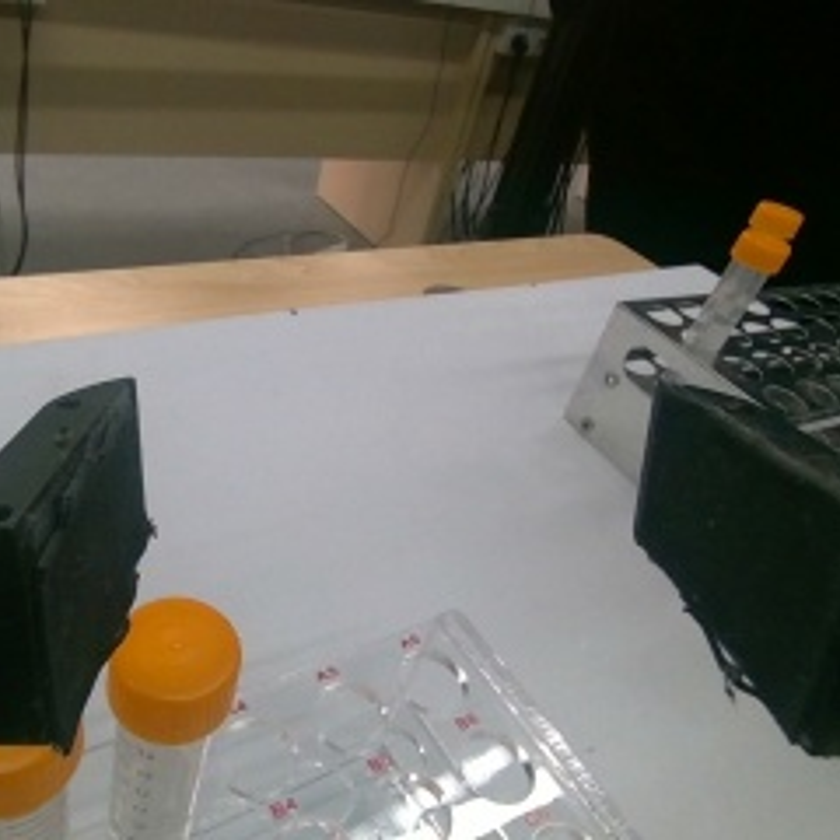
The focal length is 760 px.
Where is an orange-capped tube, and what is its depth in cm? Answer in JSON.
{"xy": [176, 656], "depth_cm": 11.9}
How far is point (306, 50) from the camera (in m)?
1.530
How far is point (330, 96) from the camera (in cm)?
161.1
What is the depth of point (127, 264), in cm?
186.6
